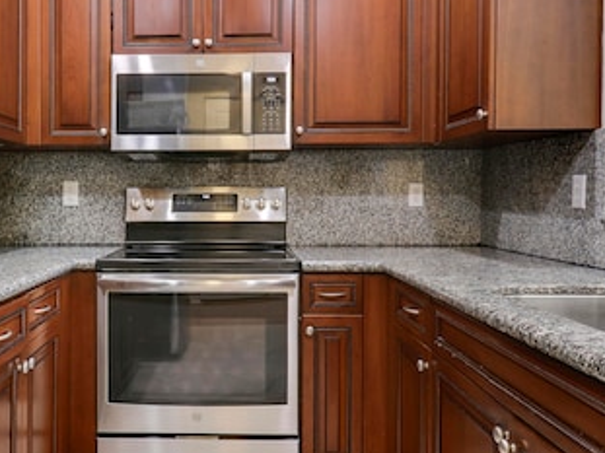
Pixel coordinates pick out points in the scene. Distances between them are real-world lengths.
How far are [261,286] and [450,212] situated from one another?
1.12 meters

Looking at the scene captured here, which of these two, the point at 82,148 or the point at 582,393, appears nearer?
the point at 582,393

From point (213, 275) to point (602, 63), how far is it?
4.65 ft

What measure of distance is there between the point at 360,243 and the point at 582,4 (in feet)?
4.11

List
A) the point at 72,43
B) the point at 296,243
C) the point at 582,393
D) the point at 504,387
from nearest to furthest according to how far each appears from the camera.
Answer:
the point at 582,393 → the point at 504,387 → the point at 72,43 → the point at 296,243

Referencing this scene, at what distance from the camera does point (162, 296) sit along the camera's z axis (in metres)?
2.10

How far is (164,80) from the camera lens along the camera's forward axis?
234 centimetres

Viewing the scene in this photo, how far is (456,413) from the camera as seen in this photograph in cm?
162

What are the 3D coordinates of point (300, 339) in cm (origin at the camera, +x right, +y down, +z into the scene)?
(-2, 42, 222)

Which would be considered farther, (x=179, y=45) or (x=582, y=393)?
(x=179, y=45)

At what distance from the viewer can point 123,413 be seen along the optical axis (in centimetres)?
210

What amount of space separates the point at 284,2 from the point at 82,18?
835 millimetres

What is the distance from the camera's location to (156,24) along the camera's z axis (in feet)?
7.73

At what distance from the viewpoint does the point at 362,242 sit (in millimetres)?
2802

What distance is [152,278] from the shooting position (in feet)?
6.85

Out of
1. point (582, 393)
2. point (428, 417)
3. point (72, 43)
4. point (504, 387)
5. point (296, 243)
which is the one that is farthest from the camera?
point (296, 243)

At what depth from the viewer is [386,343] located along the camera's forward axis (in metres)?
2.27

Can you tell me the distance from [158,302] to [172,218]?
62 centimetres

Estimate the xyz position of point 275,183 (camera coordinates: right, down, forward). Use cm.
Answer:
(-14, -20, 273)

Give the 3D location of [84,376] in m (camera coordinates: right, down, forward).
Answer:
(-0.82, 0.56, 2.10)

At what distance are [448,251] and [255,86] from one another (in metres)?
1.07

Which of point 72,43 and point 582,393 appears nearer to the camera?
point 582,393

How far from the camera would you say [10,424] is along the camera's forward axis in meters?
1.53
